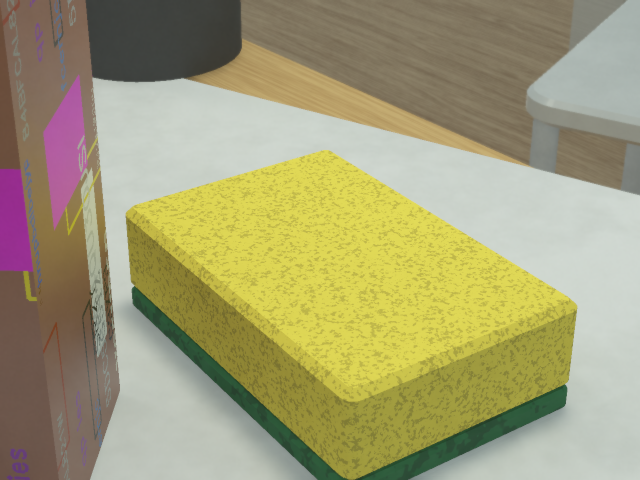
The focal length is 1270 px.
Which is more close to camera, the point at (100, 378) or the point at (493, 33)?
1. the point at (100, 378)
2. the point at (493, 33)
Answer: 1
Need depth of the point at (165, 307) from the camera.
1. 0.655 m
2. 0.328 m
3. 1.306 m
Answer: 2
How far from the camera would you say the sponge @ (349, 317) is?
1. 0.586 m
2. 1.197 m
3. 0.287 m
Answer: 3
